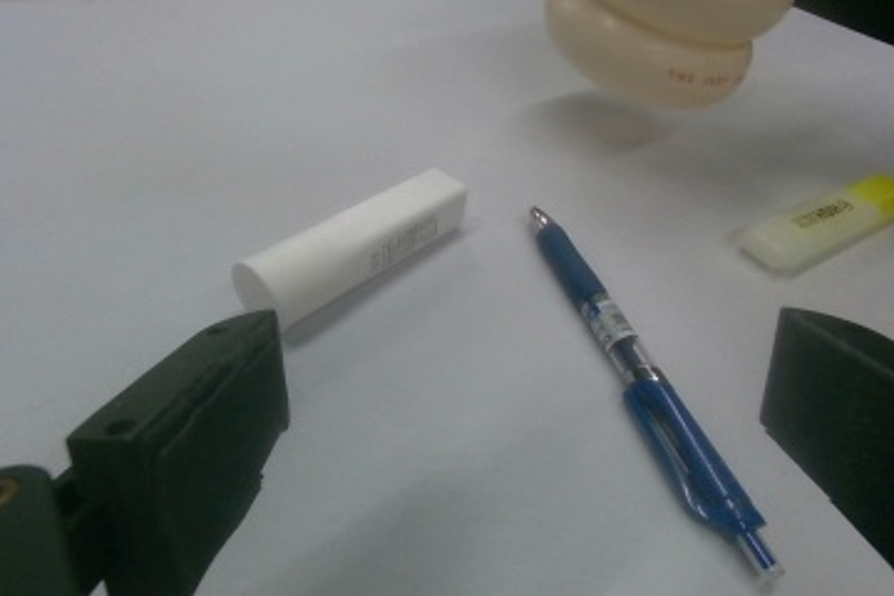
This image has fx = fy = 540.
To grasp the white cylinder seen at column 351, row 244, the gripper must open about 2.4 centimetres.
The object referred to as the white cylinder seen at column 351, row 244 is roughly 9.0 centimetres long.
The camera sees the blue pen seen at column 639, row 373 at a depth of 17.0 centimetres.
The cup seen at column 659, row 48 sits 22.0 centimetres from the camera.
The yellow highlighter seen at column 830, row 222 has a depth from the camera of 24.0 centimetres.
